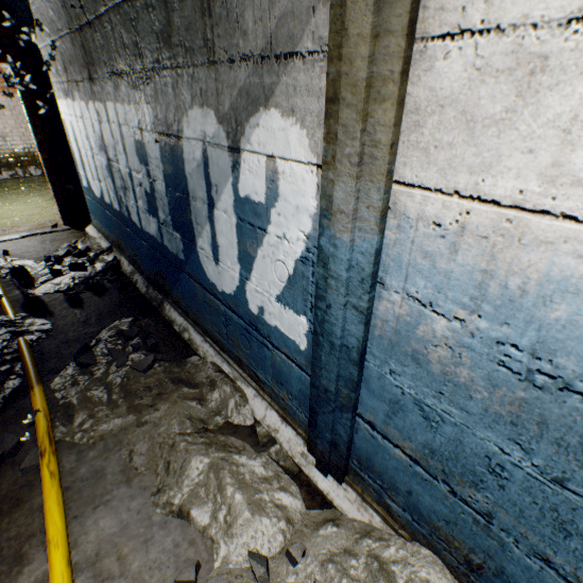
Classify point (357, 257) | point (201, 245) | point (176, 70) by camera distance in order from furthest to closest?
point (201, 245) → point (176, 70) → point (357, 257)

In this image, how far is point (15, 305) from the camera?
3360 mm

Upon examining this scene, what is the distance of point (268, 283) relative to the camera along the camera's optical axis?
1715 mm

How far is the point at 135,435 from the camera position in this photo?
6.74 ft

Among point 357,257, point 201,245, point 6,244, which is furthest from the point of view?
point 6,244

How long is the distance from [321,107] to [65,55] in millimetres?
3570

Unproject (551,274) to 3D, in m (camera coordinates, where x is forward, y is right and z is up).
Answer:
(0.76, 0.58, 0.04)

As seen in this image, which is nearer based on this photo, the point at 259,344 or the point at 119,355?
the point at 259,344

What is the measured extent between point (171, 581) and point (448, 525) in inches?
46.5

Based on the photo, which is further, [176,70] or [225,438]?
[225,438]

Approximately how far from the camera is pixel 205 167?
6.05 ft

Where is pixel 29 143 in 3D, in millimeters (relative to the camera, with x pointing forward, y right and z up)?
(8363, -6419, 3610)

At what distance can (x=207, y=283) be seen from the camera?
7.66 feet

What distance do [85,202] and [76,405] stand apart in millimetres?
3824

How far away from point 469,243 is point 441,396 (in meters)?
0.52

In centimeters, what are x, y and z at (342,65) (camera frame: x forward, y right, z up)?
(93, 14, 62)

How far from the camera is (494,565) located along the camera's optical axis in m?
1.15

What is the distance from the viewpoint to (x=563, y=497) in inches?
35.2

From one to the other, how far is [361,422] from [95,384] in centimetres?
187

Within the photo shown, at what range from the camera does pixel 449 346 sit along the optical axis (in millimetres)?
1018

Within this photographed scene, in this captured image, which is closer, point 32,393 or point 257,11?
point 257,11

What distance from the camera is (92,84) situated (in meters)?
2.93

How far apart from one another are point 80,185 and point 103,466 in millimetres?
4355
